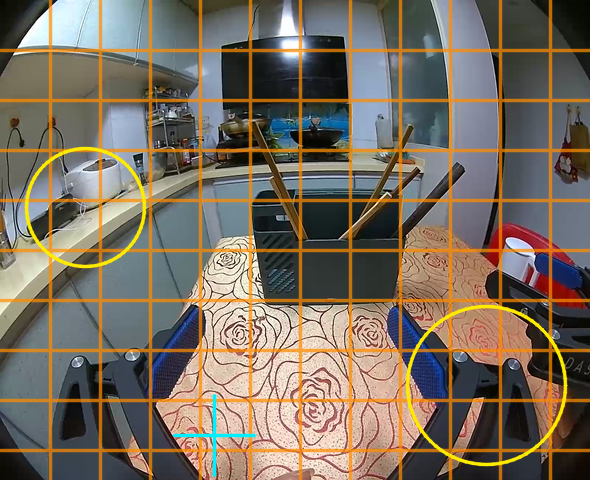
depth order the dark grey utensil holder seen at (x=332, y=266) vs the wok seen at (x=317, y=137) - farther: the wok
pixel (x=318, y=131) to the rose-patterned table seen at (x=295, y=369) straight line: 114.9 cm
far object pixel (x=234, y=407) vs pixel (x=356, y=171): pixel (x=356, y=171)
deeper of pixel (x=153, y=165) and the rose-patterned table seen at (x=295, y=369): pixel (x=153, y=165)
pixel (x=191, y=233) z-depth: 105.0 cm
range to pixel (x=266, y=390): 21.8 cm
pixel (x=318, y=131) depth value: 110.2 cm
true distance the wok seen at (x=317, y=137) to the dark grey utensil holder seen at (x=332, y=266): 103.2 cm
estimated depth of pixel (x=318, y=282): 32.5 cm
